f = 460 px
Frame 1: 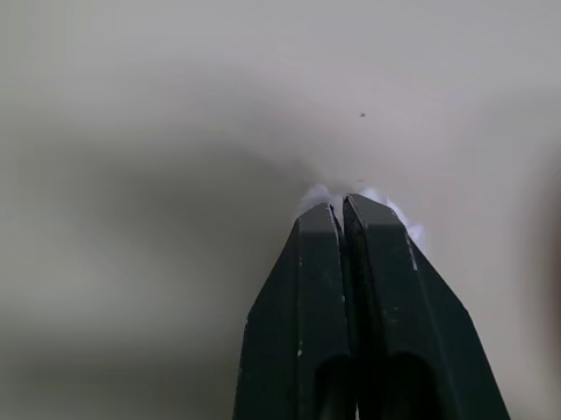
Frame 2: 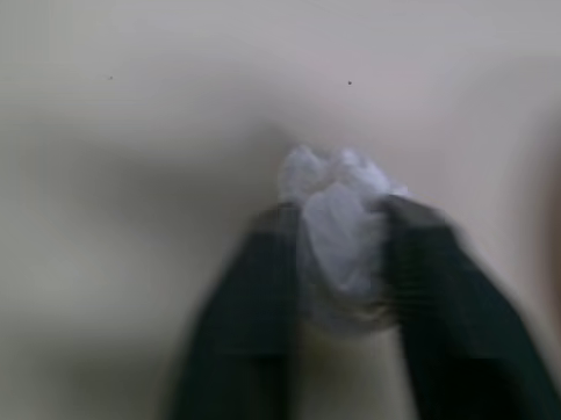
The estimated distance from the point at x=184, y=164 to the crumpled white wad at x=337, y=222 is 4.1 cm.
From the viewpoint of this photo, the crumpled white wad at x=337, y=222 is 8.9 cm away.
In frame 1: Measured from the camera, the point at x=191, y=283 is 9.8 cm away.
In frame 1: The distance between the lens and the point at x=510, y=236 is 13.2 cm.
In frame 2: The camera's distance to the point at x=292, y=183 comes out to 10.1 cm.
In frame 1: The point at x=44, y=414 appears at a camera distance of 8.0 cm.
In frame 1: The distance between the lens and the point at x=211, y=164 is 11.7 cm.
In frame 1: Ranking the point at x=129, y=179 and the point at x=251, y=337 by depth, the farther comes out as the point at x=129, y=179.
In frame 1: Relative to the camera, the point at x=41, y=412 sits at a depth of 8.0 cm.
